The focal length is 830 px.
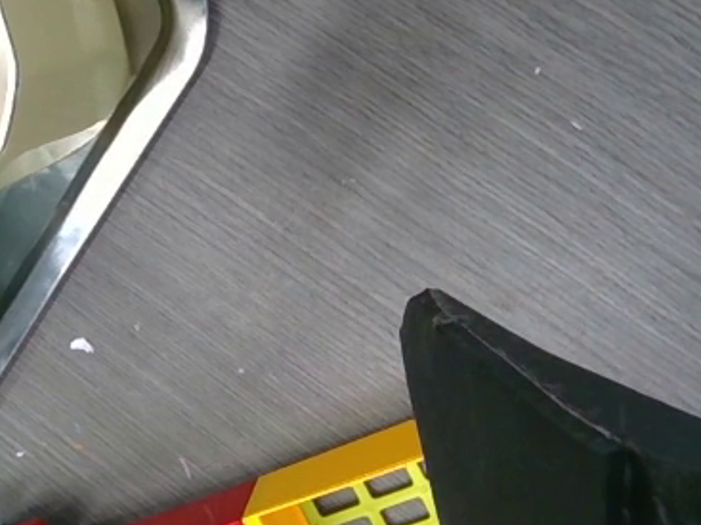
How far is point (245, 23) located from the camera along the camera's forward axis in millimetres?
287

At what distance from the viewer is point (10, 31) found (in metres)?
0.189

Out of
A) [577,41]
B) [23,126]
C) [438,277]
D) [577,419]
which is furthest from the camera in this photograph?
[438,277]

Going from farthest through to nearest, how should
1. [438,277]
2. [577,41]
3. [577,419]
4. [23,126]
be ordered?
[438,277], [577,41], [23,126], [577,419]

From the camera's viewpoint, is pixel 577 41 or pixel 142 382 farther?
pixel 142 382

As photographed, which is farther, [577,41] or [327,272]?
[327,272]

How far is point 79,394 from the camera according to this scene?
0.337 m

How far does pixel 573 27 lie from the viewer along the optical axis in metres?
0.275

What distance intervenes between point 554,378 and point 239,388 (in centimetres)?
23.4

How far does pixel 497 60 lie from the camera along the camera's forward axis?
11.03 inches

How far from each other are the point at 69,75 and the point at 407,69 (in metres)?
0.116

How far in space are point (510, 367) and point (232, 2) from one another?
0.707 ft

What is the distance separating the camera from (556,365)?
111 millimetres

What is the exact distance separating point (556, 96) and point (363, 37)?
0.066 metres

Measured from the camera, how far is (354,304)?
0.310 m

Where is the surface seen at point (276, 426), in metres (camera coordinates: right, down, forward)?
(-0.030, 0.064, 0.328)

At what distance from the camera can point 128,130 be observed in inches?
11.76

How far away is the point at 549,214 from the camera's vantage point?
0.957ft

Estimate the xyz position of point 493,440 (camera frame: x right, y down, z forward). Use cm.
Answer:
(1.7, 2.2, 11.0)

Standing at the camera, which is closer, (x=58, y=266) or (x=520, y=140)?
(x=520, y=140)

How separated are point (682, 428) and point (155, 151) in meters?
0.245

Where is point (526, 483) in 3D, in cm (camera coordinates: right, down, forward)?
(1.9, 2.5, 10.1)

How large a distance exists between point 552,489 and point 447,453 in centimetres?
3.6
